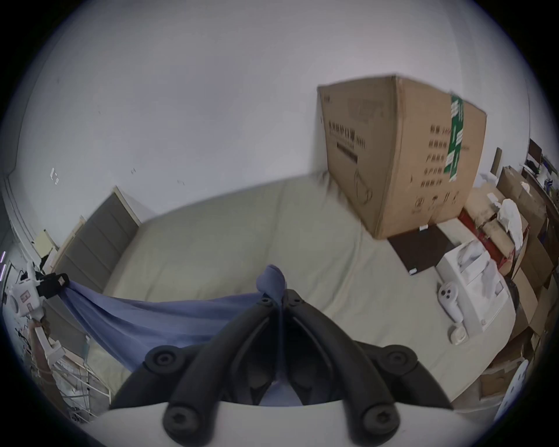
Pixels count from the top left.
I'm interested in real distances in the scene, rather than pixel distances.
Please determine how far apart point (190,92) and point (163,133) are. Roughly is fine. Say it as you would aloud.
=> two hundred eighty-eight millimetres
Depth to point (217,147), please. Roughly is fine. Say it as you would aloud.
=> eight hundred thirty-two millimetres
Give me the depth of point (190,92). Roughly is fine. Say it as you would aloud.
=> six hundred three millimetres
Please report the distance between the lens and point (358,271). Roughly is fine. Say it as you would aloud.
=> four hundred forty-five millimetres
Under 200 millimetres from the camera, point (355,328)? Answer yes or no.
=> no
